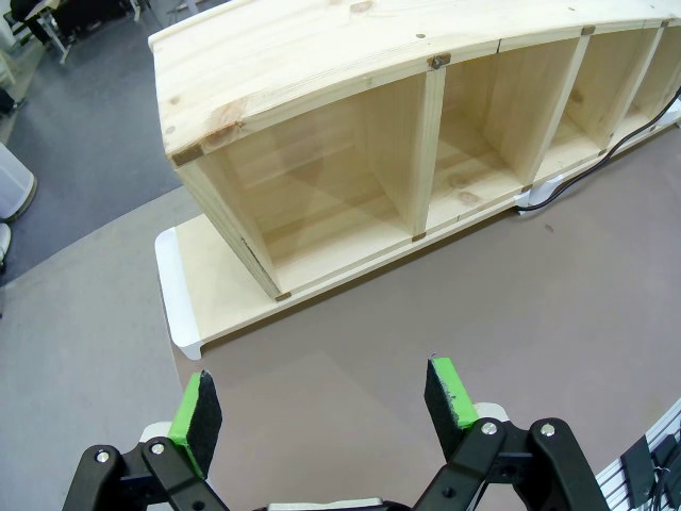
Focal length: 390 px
I'm wondering how far the brown table at (426, 319) is from the point at (135, 363). Use cm. Use a full sentence. Going straight from the point at (135, 363) to the brown table at (426, 319) covers 104.4 cm.
What's the distance to the brown table at (426, 319) from the camera position? Use cm. Use a full sentence. From where the picture was taken, the brown table at (426, 319) is about 50.6 cm away.
Give me the range from the camera to the point at (156, 358). Use cm. Tell me briefly. The depth of the point at (156, 358) is 115.1 cm.
Work out whether the point at (331, 12) or the point at (135, 363) is the more distant one. Use a full sentence. Between the point at (135, 363) and the point at (331, 12), the one that lies farther from the camera is the point at (135, 363).
Need the closer of the point at (45, 55) and the point at (53, 319) to the camera. Use a full sentence. In this photo, of the point at (45, 55) and the point at (53, 319), the one closer to the camera is the point at (53, 319).
How far is the point at (582, 397) from where the picture was taken? Use cm. Use a full sentence. In camera coordinates, the point at (582, 397) has a depth of 42.6 cm.
